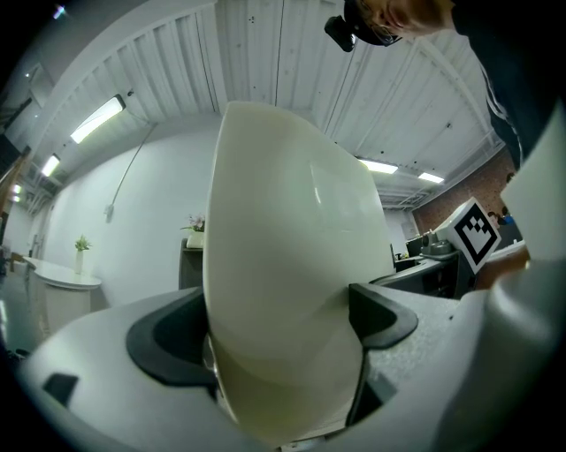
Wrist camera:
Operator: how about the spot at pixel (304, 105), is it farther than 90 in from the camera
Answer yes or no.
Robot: No.
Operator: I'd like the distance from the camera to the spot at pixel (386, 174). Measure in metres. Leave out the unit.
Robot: 2.739
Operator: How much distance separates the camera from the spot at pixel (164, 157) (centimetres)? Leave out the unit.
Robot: 89.7
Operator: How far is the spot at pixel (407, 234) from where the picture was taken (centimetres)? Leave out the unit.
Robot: 424.4
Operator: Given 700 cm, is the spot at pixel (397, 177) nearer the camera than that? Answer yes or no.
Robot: Yes.
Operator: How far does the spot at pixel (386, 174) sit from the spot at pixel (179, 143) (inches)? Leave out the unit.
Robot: 157.8
